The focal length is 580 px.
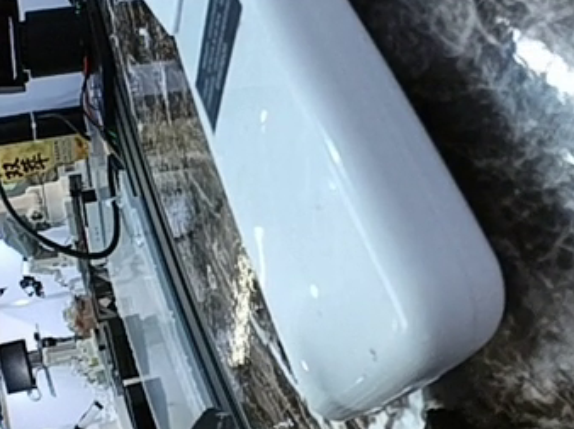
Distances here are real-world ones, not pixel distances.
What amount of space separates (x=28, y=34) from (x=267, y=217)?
44.8 centimetres

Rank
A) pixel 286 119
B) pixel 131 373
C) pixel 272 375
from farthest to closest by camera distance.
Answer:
pixel 131 373
pixel 272 375
pixel 286 119

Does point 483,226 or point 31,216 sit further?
point 31,216

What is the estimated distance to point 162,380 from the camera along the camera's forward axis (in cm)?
51.4

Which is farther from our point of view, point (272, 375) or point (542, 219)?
point (272, 375)

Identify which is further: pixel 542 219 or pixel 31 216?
pixel 31 216

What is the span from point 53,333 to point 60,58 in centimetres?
347.9

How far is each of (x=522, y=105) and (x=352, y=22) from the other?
0.102 ft

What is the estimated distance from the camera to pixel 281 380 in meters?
0.181

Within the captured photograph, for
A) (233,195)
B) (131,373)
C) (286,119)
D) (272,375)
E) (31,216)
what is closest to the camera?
(286,119)

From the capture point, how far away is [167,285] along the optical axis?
35.5 cm

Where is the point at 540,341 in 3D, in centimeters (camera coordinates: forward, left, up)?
(7.1, -3.3, -1.8)

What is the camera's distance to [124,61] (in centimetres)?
36.3

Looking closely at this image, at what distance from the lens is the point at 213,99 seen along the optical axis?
119 millimetres

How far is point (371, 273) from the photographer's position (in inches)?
2.81

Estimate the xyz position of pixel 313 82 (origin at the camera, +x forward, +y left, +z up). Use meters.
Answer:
(0.079, -0.004, 0.018)

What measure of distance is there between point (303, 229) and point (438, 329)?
2.9cm

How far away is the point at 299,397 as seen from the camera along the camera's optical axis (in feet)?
0.550

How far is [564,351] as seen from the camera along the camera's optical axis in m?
0.067

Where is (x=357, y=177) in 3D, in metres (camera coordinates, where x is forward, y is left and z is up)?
(0.073, -0.009, 0.005)

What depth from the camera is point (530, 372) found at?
7.4cm

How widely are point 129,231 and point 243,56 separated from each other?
0.390m

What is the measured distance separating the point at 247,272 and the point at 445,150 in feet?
0.386
